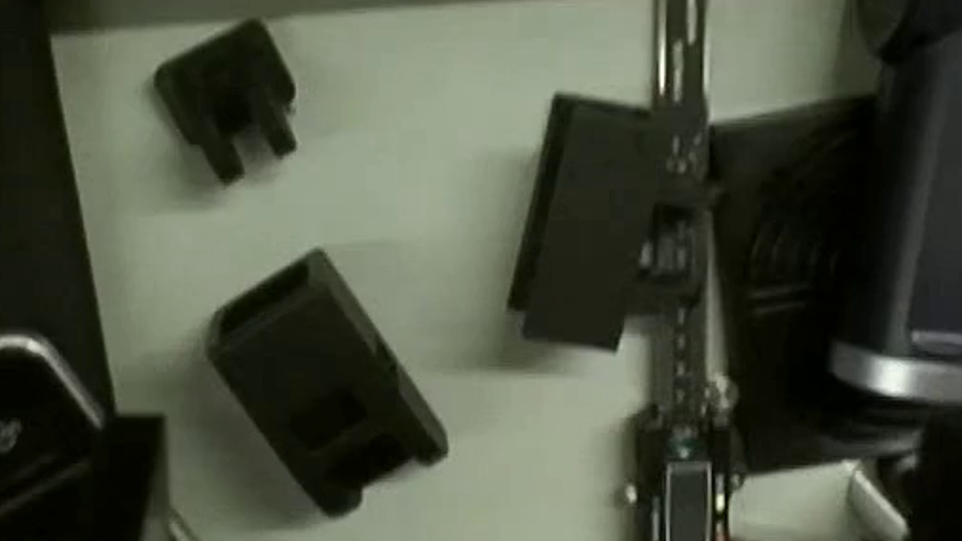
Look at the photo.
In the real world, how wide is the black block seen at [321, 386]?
0.049 m

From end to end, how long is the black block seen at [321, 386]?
0.075 m

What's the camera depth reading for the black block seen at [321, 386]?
0.443 m

